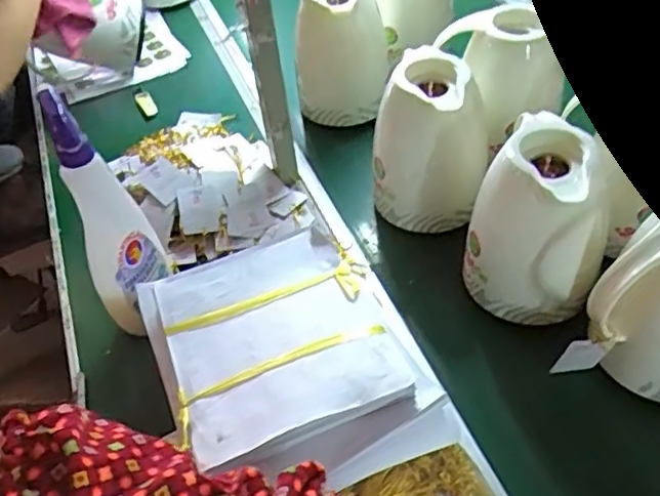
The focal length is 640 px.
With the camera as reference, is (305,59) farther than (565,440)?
Yes

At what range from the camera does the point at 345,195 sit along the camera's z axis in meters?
0.87

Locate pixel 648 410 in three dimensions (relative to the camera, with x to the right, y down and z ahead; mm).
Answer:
(365, 186, 738)

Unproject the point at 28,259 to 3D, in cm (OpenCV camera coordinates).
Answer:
(-47.3, 1.8, 100.9)

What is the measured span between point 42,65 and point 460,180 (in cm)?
53.8

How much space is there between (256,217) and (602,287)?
0.41 m

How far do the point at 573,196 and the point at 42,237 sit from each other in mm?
753

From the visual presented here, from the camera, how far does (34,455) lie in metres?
0.30

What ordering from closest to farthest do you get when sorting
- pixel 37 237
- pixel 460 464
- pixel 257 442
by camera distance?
pixel 257 442
pixel 460 464
pixel 37 237

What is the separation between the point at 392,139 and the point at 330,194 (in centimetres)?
15.8

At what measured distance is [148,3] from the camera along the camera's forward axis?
0.91 m

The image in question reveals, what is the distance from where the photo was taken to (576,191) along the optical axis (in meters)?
0.60

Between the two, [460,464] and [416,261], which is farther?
[416,261]

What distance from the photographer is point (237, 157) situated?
0.82 m

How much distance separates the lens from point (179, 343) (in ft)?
1.94

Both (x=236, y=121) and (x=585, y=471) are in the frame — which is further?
(x=236, y=121)

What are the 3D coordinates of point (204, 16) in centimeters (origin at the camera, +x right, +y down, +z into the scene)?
(-20.2, -37.1, 103.5)

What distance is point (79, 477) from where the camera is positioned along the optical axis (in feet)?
0.93

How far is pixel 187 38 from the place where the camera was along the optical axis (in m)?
0.98

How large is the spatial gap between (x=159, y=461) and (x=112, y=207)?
0.35 m

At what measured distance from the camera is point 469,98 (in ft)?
2.33

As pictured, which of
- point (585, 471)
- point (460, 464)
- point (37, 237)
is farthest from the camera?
point (37, 237)

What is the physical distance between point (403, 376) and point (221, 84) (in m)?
0.61
